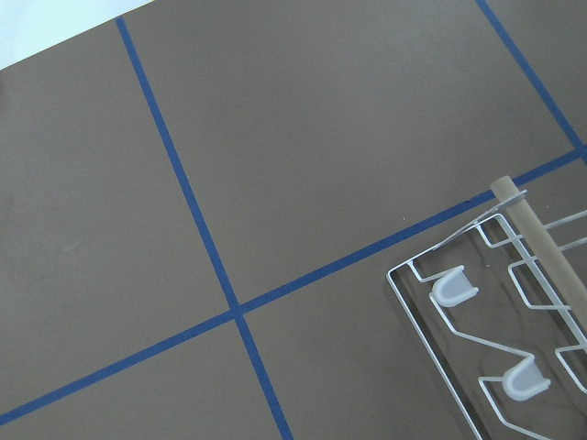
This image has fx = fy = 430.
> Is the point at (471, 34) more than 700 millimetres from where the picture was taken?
No
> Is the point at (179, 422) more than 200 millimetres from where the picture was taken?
Yes
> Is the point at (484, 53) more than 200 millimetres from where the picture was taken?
Yes
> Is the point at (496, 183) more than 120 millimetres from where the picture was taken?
Yes
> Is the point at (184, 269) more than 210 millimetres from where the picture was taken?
Yes
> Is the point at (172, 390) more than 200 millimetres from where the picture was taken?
Yes
